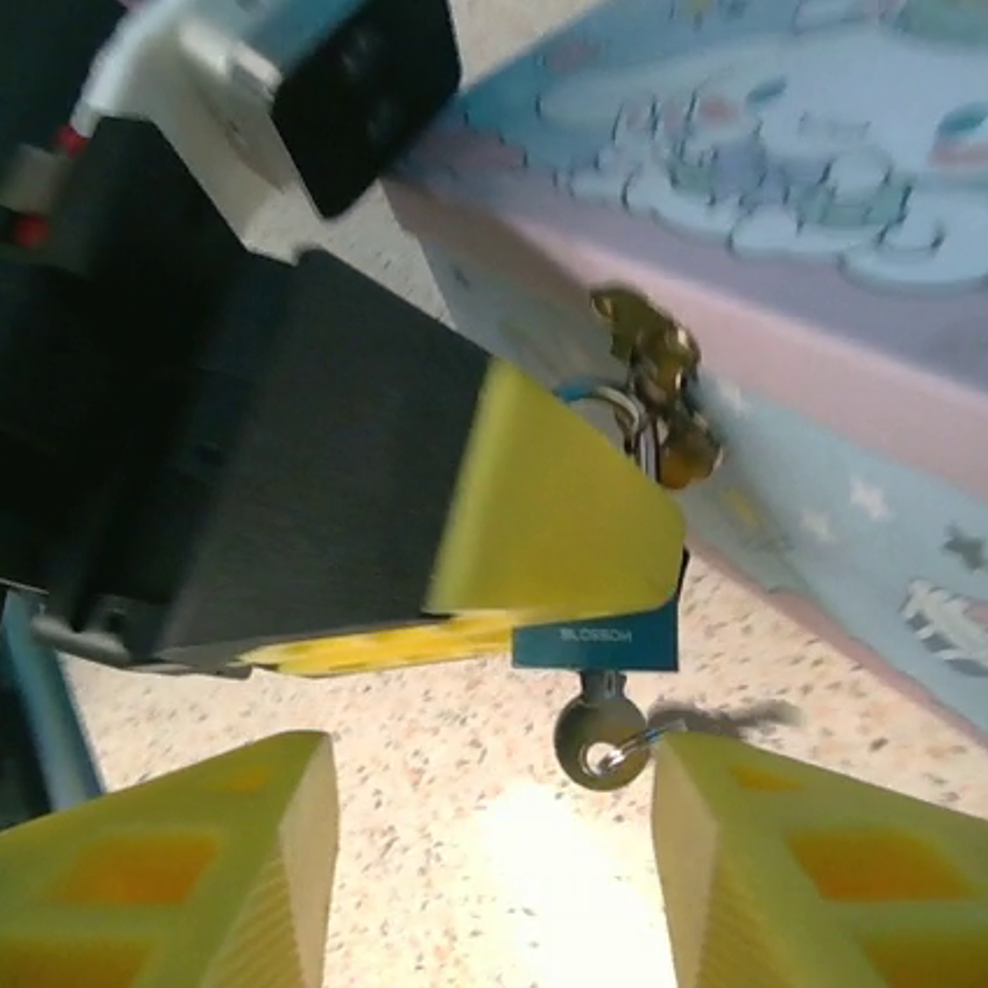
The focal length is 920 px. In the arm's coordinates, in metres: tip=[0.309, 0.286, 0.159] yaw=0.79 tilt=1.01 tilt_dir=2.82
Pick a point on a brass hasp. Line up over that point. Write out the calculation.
Brass hasp: pixel (646, 348)
Going straight down, the gripper lands at: (880, 803)
Error right in the image ~ 0.007 m (as if seen from straight overhead; perspective puts the point's pixel left of the landing spot)
Error up in the image ~ 0.059 m
Image right, in the arm's axes = (cos(yaw), sin(yaw)) = (cos(0.79), sin(0.79)) = (0.704, 0.710)
Image up, in the arm's axes = (-sin(yaw), cos(yaw)) = (-0.710, 0.704)
Move = error right * image right + error up * image up = 0.007 * (0.704, 0.710) + 0.059 * (-0.710, 0.704) = (-0.037, 0.047) m
New position = tip + move = (0.309, 0.286) + (-0.037, 0.047) = (0.272, 0.333) m
Length of the move = sqrt((-0.037)**2 + 0.047**2) = 0.060 m
Lined up already (within 0.02 m)? 0.060 >= 0.02, so no
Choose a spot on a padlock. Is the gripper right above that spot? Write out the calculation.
Padlock: pixel (600, 632)
Going straight down, the gripper lands at: (880, 803)
Error right in the image ~ -0.006 m
Error up in the image ~ 0.021 m
Image right, in the arm's axes = (cos(yaw), sin(yaw)) = (cos(0.79), sin(0.79)) = (0.704, 0.710)
Image up, in the arm's axes = (-sin(yaw), cos(yaw)) = (-0.710, 0.704)
Move = error right * image right + error up * image up = -0.006 * (0.704, 0.710) + 0.021 * (-0.710, 0.704) = (-0.019, 0.011) m
New position = tip + move = (0.309, 0.286) + (-0.019, 0.011) = (0.290, 0.297) m
Length of the move = sqrt((-0.019)**2 + 0.011**2) = 0.022 m
Lined up (within 0.02 m)? 0.022 >= 0.02, so no
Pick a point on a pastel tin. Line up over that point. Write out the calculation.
Pastel tin: pixel (944, 339)
Going straight down, the gripper lands at: (880, 803)
Error right in the image ~ 0.048 m
Error up in the image ~ 0.042 m
Image right, in the arm's axes = (cos(yaw), sin(yaw)) = (cos(0.79), sin(0.79)) = (0.704, 0.710)
Image up, in the arm's axes = (-sin(yaw), cos(yaw)) = (-0.710, 0.704)
Move = error right * image right + error up * image up = 0.048 * (0.704, 0.710) + 0.042 * (-0.710, 0.704) = (0.004, 0.064) m
New position = tip + move = (0.309, 0.286) + (0.004, 0.064) = (0.313, 0.350) m
Length of the move = sqrt(0.004**2 + 0.064**2) = 0.064 m
Lined up already (within 0.02 m)? 0.064 >= 0.02, so no
